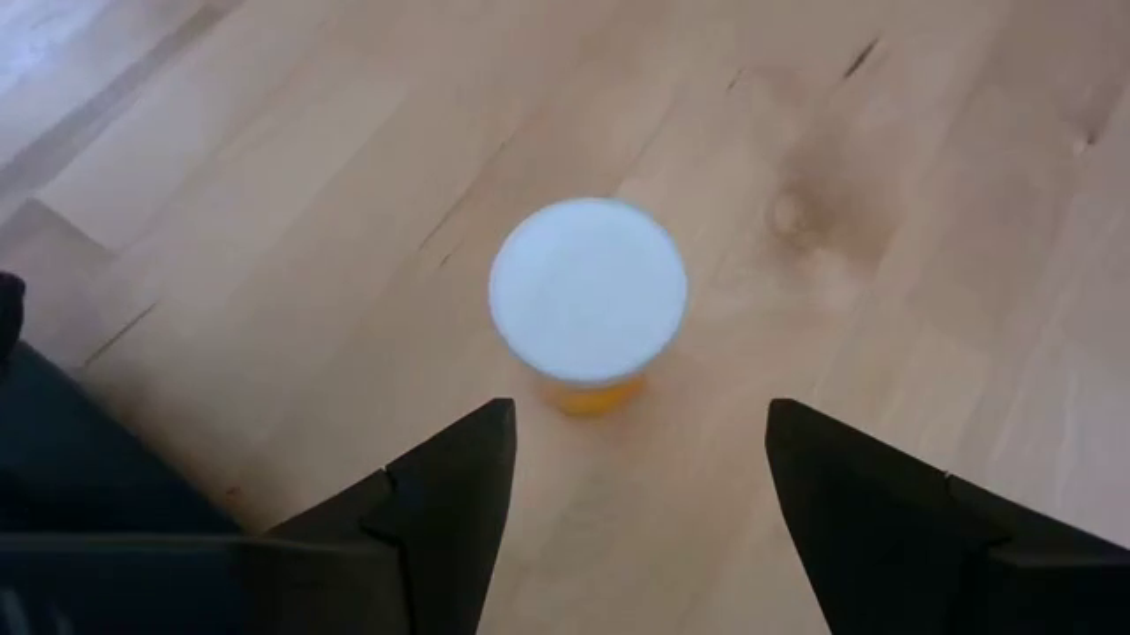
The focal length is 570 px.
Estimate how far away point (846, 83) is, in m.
0.218
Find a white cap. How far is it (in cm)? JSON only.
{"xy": [587, 272], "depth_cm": 12.8}
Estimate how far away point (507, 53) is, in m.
0.228
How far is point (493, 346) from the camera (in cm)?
19.0
